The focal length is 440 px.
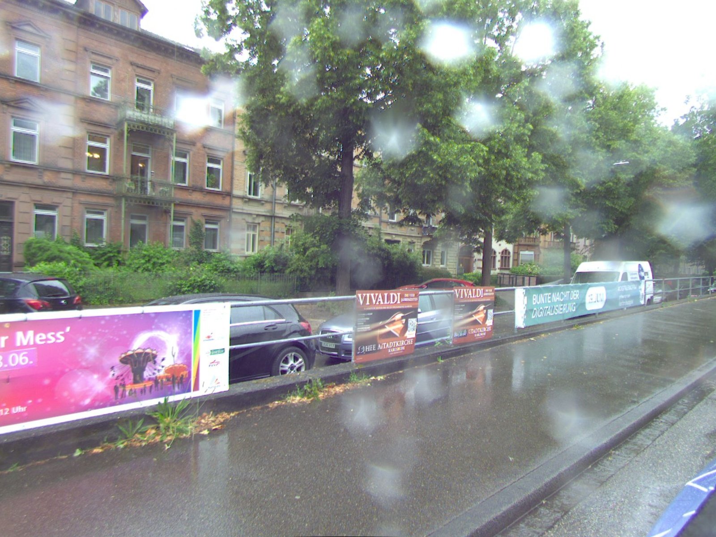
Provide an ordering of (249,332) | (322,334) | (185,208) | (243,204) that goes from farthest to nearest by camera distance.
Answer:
(243,204) > (185,208) > (322,334) > (249,332)

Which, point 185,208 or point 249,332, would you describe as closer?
point 249,332

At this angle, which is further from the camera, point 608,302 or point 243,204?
point 243,204

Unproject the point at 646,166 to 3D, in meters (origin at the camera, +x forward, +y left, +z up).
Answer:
(27.76, -17.72, 6.05)

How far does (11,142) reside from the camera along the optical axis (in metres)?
19.6

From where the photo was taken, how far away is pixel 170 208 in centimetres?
2335

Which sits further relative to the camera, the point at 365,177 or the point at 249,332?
the point at 365,177

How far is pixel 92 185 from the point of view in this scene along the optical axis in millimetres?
21924

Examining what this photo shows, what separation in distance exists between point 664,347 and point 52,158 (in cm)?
2437

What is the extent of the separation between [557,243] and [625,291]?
50.7m

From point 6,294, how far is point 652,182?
115 ft

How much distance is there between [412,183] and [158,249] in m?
14.6

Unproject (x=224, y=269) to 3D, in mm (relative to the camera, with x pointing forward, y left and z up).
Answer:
(23213, 7018, -36)

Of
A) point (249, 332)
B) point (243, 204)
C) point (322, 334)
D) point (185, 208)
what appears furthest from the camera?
point (243, 204)

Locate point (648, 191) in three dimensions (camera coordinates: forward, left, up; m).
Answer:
(29.26, -18.73, 4.80)

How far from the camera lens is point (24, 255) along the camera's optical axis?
18678mm

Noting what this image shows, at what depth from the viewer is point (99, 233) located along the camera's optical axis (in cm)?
2294

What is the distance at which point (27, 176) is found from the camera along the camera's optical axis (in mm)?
19982

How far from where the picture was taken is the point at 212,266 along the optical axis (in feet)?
76.8

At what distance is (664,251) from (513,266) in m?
14.5

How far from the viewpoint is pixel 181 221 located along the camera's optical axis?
25.3m

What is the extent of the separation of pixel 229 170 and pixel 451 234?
1413 centimetres

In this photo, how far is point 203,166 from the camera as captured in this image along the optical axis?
25.9 meters
